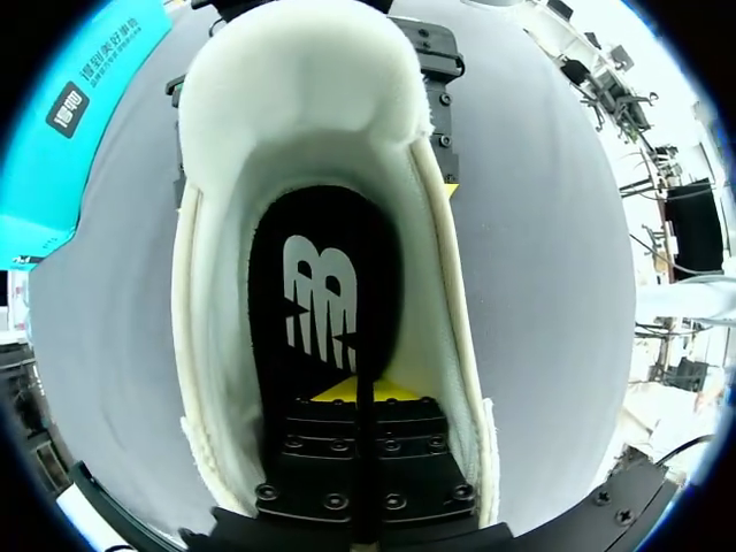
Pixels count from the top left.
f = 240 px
Input: Out of the shoe located at (443, 299) and the black insole located at (328, 299), which one is the farther away? Reply in plain English.
Output: Of the shoe located at (443, 299) and the black insole located at (328, 299), the one with the larger depth is the black insole.
Input: When you look at this photo, can you tell me which of the two, the spot at pixel (513, 330) or the spot at pixel (426, 217), is positioned farther away from the camera that took it? Reply in plain English.
Output: As for the spot at pixel (513, 330) and the spot at pixel (426, 217), the farther away is the spot at pixel (513, 330).
Input: Checking: how far is the black insole located at (328, 299) from the shoe located at (443, 299)? Reply in plain English.
Output: Taking depth into account, the black insole located at (328, 299) and the shoe located at (443, 299) are 0.047 m apart.
Input: Which one is closer to the lens, the spot at pixel (445, 222) or the spot at pixel (533, 408), in this image? Reply in plain English.
Output: Of the spot at pixel (445, 222) and the spot at pixel (533, 408), the camera is closer to the spot at pixel (445, 222).
